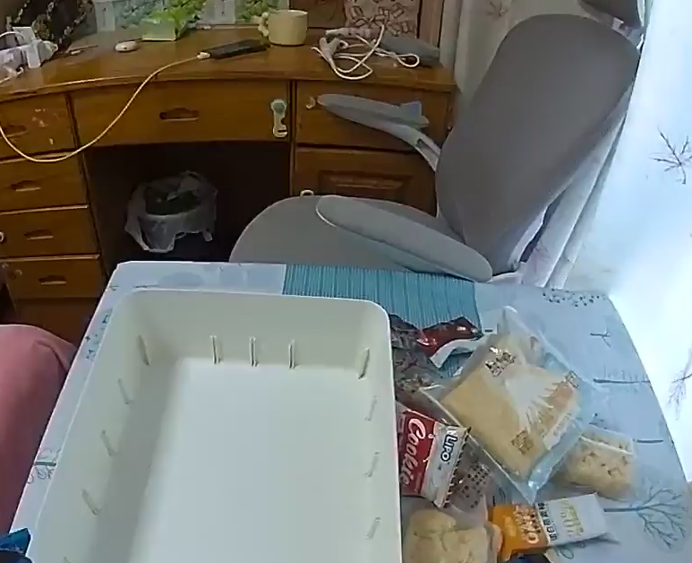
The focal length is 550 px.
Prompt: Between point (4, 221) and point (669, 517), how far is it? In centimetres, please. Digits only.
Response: 151.8

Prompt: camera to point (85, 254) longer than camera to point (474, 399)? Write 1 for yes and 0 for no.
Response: 1

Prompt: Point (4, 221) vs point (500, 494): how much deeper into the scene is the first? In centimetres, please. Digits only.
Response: 83.6

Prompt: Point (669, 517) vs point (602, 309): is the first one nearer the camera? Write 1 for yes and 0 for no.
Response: 1

